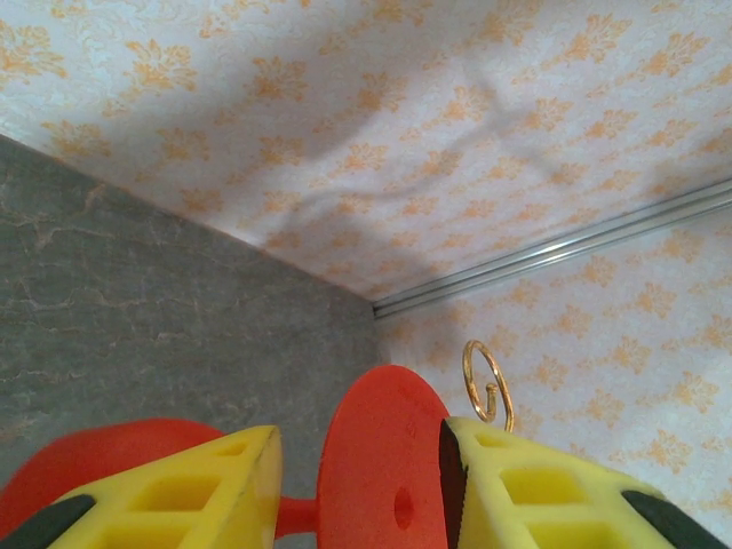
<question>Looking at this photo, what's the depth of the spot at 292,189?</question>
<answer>~541 millimetres.</answer>
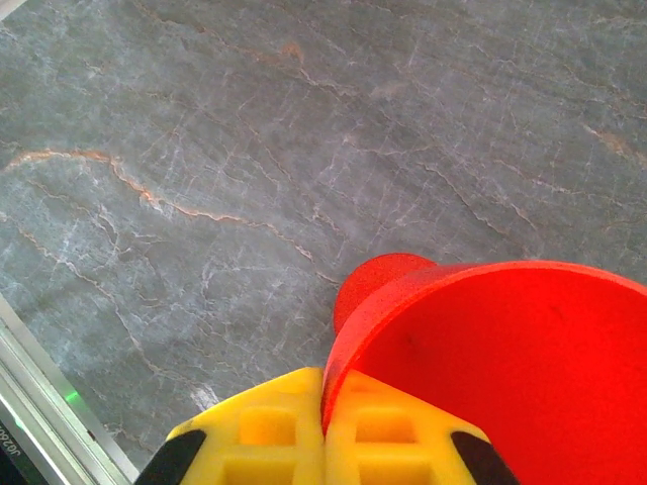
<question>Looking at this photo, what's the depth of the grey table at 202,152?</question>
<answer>~284 millimetres.</answer>
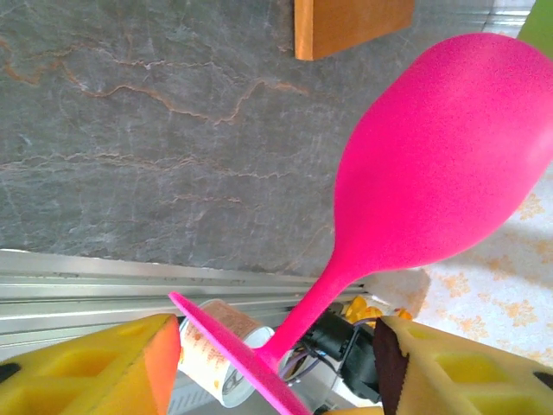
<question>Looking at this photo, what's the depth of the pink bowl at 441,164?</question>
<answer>~121 millimetres.</answer>
